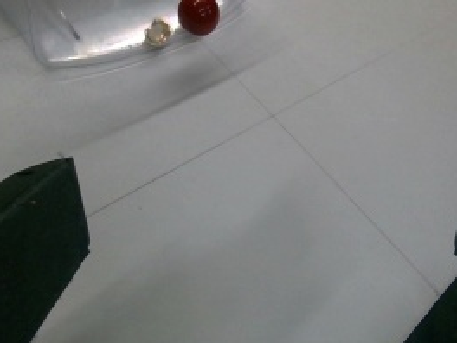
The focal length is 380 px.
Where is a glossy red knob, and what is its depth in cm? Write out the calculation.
Pixel: (203, 25)
Edge pixels: (179, 18), (218, 18)
Apparent span = 218 − 179 = 39 px
Real span ≈ 1.6 cm
Depth = focal length × real span / apparent span = 380 × 1.6 / 39 = 15.6 cm
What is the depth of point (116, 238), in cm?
13.4
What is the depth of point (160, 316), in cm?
12.5
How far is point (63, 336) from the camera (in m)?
0.115
